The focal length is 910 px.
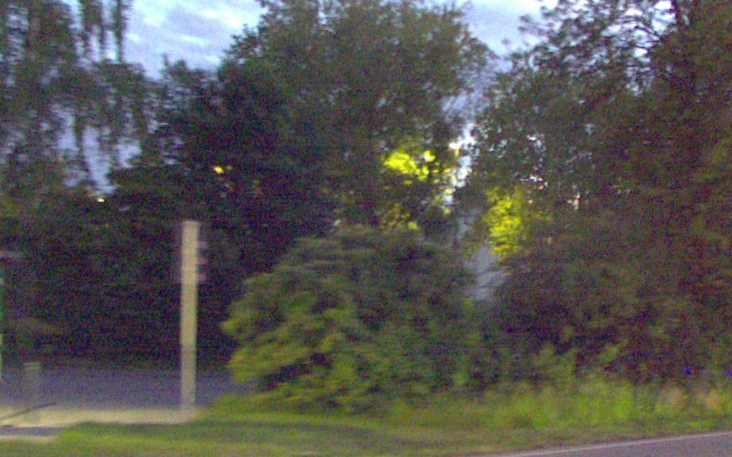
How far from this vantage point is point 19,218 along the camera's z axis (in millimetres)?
28823

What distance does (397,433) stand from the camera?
46.2 feet

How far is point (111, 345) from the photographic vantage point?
28548 mm

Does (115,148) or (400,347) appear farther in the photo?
(115,148)

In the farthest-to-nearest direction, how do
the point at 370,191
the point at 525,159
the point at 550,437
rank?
the point at 525,159 > the point at 370,191 > the point at 550,437

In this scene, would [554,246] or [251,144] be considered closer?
[554,246]

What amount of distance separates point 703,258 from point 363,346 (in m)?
11.9

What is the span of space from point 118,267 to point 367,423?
1579 cm

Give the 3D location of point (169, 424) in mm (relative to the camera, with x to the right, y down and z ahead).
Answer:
(-2868, 2750, 13100)

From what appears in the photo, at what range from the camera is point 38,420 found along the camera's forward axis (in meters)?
13.9

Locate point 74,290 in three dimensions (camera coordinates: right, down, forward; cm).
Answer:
(-907, 186, 2841)

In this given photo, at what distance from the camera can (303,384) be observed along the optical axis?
1633 cm

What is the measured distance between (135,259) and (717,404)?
1779 cm

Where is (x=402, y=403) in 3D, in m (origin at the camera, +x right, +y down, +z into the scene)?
(0.65, 2.98, 16.04)

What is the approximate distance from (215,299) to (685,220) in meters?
14.7

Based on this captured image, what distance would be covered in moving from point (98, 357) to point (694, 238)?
1832 cm

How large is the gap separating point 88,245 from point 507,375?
15.0 metres

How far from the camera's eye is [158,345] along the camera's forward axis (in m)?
28.9

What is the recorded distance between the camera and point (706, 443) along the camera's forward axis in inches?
535

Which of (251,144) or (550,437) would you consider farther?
(251,144)

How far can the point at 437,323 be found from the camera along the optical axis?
1818 cm

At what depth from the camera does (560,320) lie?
19961 millimetres

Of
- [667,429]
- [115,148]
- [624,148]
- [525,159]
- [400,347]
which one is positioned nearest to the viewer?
[667,429]
